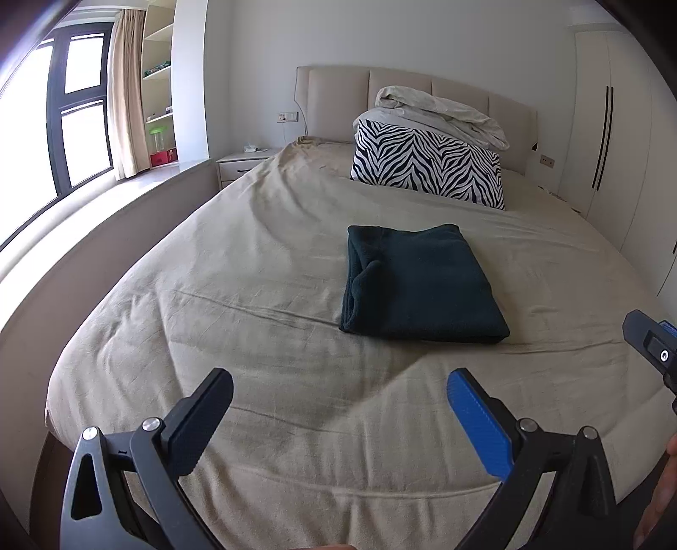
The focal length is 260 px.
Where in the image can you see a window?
(55, 123)

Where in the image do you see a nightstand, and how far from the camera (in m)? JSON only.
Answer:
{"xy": [243, 163], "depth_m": 1.524}

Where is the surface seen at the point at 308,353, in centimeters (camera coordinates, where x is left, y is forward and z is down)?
(3.4, 27.8, 6.7)

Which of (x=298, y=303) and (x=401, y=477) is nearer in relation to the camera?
(x=401, y=477)

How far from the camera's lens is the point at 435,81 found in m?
1.239

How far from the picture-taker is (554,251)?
1.723 feet

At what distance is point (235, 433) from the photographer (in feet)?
0.656

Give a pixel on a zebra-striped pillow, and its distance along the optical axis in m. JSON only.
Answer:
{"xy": [427, 165], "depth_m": 0.779}

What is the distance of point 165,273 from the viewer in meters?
0.364

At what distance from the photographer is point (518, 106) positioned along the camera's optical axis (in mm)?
1211

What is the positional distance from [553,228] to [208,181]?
1.959 m

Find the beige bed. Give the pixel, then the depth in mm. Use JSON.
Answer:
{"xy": [254, 271], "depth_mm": 381}

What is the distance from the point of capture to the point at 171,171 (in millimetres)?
1314

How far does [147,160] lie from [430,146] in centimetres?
214.9

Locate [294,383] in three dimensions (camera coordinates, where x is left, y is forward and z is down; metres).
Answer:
(0.045, 0.248, 0.092)

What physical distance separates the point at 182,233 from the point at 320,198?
363 mm

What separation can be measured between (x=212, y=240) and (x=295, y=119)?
1.695 m

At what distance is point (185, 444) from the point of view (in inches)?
2.46

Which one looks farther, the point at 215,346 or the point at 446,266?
the point at 446,266

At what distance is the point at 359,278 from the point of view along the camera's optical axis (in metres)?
0.324

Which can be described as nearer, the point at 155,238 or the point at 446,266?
the point at 446,266

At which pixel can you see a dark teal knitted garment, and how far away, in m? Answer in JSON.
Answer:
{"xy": [419, 284], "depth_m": 0.341}
